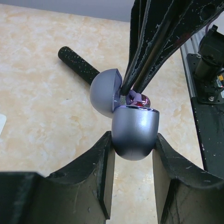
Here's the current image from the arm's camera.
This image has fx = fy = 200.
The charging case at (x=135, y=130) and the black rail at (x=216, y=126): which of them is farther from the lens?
the black rail
